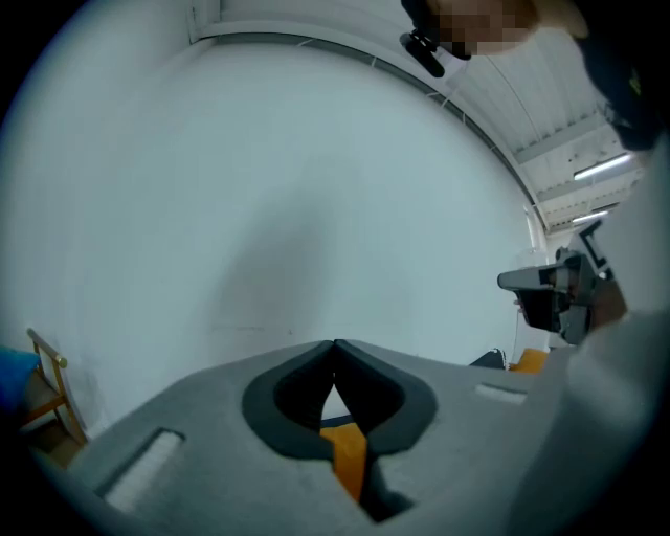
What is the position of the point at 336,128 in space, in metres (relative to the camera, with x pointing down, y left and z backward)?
(-0.513, 0.000, -0.481)

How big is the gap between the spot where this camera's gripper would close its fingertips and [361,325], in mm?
342

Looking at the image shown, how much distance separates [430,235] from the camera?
55.1 centimetres

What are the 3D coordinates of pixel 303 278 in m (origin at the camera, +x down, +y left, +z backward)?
(0.034, 0.084, -0.391)

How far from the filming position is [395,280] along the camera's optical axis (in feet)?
1.560

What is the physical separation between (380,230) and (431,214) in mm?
284

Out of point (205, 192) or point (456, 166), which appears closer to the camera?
point (205, 192)

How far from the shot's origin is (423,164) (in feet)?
1.985

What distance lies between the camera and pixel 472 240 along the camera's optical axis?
0.661 metres

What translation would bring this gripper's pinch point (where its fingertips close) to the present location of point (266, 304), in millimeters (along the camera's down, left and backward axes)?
(40, 177, -247)

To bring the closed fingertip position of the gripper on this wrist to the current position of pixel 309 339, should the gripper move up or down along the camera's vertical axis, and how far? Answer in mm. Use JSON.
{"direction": "down", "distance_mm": 137}

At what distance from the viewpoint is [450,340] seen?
535 mm

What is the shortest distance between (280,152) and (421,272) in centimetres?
60.7

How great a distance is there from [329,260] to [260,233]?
7.48 inches

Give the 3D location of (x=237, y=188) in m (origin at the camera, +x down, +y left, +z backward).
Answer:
(-0.205, 0.267, -0.359)

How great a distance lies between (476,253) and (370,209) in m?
0.659

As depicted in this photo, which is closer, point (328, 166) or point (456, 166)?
point (328, 166)

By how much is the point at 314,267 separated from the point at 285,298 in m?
0.108

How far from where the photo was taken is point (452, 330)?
0.543 meters

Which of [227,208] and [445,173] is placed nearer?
[227,208]

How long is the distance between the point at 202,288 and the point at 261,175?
335 millimetres

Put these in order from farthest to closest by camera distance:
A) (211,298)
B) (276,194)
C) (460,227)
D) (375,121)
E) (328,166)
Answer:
(460,227)
(375,121)
(328,166)
(276,194)
(211,298)

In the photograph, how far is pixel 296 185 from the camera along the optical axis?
41.1 centimetres

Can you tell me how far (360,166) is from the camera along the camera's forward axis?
48.7 cm

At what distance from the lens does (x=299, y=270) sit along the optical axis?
39.1 centimetres

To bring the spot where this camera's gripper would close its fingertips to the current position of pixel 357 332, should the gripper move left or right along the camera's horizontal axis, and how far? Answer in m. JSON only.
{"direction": "right", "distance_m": 0.051}

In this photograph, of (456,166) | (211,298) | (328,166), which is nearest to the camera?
(211,298)
